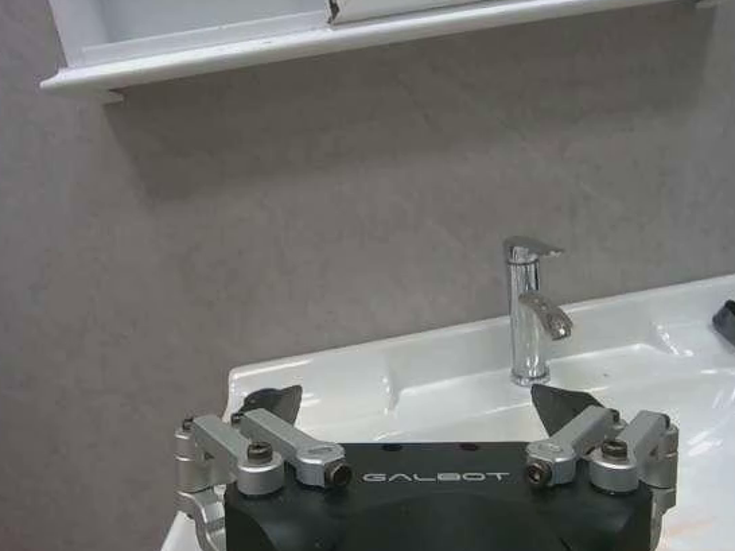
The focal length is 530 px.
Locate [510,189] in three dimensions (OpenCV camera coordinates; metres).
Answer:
(0.192, -0.115, 0.697)

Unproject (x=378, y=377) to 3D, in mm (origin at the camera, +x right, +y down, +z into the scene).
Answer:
(16, 136, 702)

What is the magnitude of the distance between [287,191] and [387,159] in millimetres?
135

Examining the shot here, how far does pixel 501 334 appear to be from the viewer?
0.715 m

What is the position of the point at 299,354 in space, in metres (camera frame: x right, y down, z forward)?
(-0.093, 0.110, 0.738)

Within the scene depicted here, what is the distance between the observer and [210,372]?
29.16 inches

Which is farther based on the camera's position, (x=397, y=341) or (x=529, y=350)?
(x=397, y=341)

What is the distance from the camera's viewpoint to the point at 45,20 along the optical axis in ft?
2.080

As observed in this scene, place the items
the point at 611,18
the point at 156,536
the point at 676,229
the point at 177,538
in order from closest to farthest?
the point at 177,538 → the point at 611,18 → the point at 676,229 → the point at 156,536

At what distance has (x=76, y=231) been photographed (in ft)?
2.265

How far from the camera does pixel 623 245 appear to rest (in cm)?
72.2

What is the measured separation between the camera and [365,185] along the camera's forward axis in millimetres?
688

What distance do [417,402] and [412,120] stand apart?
364mm

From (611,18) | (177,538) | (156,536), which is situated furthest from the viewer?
(156,536)

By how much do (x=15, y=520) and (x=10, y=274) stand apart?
1.209 ft

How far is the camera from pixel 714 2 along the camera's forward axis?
2.091ft

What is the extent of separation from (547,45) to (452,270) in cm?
31.2

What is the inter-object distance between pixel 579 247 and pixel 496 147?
7.22 inches

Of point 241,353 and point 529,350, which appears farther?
point 241,353

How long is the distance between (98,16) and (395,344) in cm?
52.4

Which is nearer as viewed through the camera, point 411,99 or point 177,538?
point 177,538

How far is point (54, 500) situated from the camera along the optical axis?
77.7 centimetres

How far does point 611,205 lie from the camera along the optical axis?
70.7 centimetres
